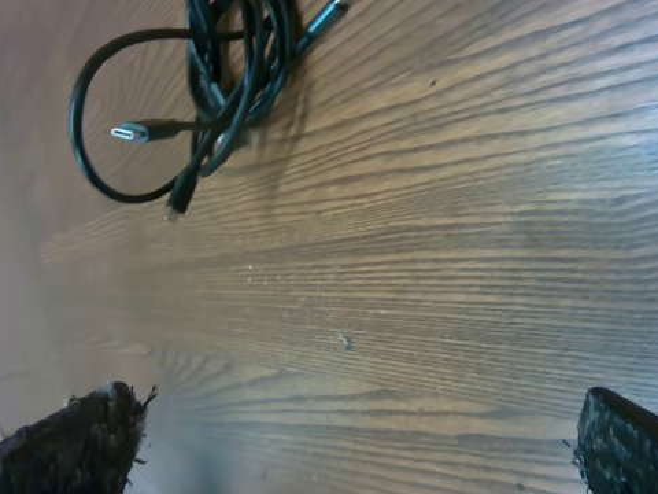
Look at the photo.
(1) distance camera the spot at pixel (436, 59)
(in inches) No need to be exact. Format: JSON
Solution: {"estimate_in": 8}
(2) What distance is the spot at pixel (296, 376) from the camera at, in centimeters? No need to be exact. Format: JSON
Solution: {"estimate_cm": 32}
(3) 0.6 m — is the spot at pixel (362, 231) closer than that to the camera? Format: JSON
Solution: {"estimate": true}
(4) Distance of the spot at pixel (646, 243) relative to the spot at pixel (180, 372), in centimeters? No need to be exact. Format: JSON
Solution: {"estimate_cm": 44}
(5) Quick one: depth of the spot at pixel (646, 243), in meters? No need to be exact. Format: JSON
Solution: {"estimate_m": 0.15}
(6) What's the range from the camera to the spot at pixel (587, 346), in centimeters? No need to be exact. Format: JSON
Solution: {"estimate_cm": 17}
